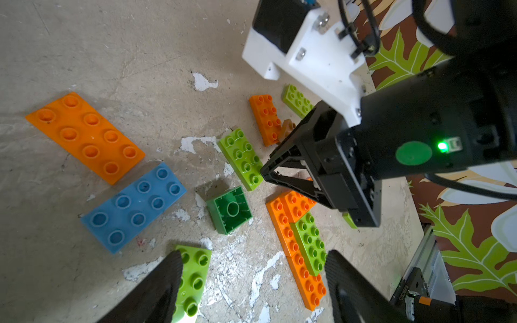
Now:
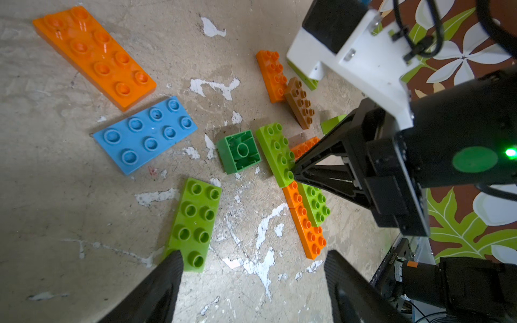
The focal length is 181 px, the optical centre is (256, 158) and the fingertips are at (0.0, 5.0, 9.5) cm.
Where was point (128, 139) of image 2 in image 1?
[115, 218]
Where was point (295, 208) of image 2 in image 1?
[291, 257]
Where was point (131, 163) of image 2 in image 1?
[117, 243]
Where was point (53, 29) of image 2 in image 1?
[43, 122]
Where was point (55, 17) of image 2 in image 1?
[45, 109]
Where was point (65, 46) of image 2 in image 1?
[56, 135]
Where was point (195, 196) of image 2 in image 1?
[183, 265]
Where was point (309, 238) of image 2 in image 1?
[307, 288]
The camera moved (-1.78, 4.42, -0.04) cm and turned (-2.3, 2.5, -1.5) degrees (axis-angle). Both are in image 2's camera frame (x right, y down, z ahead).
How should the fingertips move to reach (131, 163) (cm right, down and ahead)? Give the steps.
Match in image 1: (117, 243)
Lens distortion: small
Without the rotation = (117, 243) rotated by (2.3, -2.5, 1.5) degrees = (104, 233)
Disparity in y = 233 - 163 = 70 px
Pixels from centre = 233 - 158 = 75 px
Depth = (focal length · move down - pixels from centre · move ahead) / disparity = (181 · 4.42 - 75 · (-0.04)) / 70 = (800.02 - (-3)) / 70 = 803.02 / 70 = 11.5 cm
Right of the camera = (x - centre x) · depth / focal length = (131 - 256) · 11.5 / 181 = -7.9 cm
Down from the camera = (y - centre y) · depth / focal length = (163 - 158) · 11.5 / 181 = 0.3 cm
From the fingertips = (right, down, depth) - fingertips = (-7.9, 0.3, 11.5) - (0.0, 5.0, 9.5) = (-7.9, -4.7, 2.0) cm
Between the fingers? no
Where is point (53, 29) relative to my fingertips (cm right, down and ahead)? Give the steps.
Match in image 1: (43, 122)
Lens distortion: small
Without the rotation = (43, 122) rotated by (2.3, -2.5, 1.5) degrees = (22, 106)
Disparity in y = 106 - 29 = 77 px
Pixels from centre = 106 - 158 = -52 px
Depth = (focal length · move down - pixels from centre · move ahead) / disparity = (181 · 4.42 - (-52) · (-0.04)) / 77 = (800.02 - 2.08) / 77 = 797.94 / 77 = 10.4 cm
Right of the camera ≈ -11.7 cm
Down from the camera ≈ -7.0 cm
From the fingertips = (right, down, depth) - fingertips = (-11.7, -7.0, 10.4) - (0.0, 5.0, 9.5) = (-11.7, -12.0, 0.9) cm
Between the fingers? no
